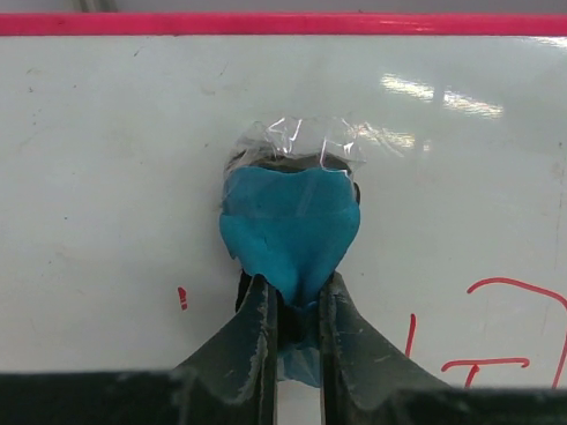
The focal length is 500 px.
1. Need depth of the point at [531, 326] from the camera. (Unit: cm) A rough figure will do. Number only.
17
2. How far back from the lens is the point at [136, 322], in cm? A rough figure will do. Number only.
16
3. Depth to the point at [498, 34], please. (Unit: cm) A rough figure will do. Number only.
14
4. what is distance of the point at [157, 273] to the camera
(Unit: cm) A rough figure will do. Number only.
15
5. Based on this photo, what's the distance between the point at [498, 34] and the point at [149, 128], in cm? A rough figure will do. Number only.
10
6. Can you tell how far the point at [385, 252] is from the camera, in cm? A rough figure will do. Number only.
16
